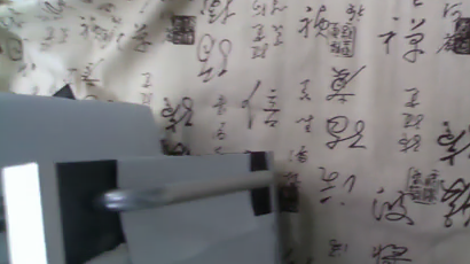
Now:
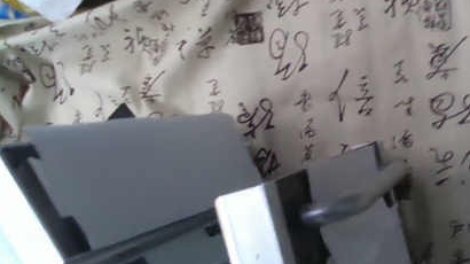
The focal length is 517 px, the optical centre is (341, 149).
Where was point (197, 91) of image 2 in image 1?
[132, 81]
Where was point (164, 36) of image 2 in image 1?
[112, 27]
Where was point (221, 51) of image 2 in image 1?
[157, 47]
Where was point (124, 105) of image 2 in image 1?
[68, 85]
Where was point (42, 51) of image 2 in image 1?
[11, 26]
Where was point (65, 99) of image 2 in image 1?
[28, 72]
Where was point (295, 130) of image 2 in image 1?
[209, 130]
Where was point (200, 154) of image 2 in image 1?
[94, 137]
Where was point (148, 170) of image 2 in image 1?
[23, 142]
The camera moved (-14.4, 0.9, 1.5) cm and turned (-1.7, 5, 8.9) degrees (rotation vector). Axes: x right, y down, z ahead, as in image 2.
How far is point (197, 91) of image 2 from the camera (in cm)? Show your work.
Same point in image 1: (132, 81)
Lens distortion: small
Corrected for the turn = (132, 81) rotated by (1.7, -5, -8.9) degrees = (67, 101)
Disparity in x = 67 − 197 = -130 px
Pixels from centre = 67 − 341 = -274 px
Depth = (focal length × move right − pixels from centre × move ahead) / disparity = (517 × (-14.4) − (-274) × 1.5) / (-130) = (-7444.8 − (-411)) / (-130) = -7033.8 / (-130) = 54.1 cm
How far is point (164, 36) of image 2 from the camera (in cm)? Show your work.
Same point in image 1: (112, 27)
Lens distortion: small
Corrected for the turn = (112, 27) rotated by (1.7, -5, -8.9) degrees = (36, 47)
Disparity in x = 36 − 164 = -128 px
Pixels from centre = 36 − 341 = -305 px
Depth = (focal length × move right − pixels from centre × move ahead) / disparity = (517 × (-14.4) − (-305) × 1.5) / (-128) = (-7444.8 − (-457.5)) / (-128) = -6987.3 / (-128) = 54.6 cm
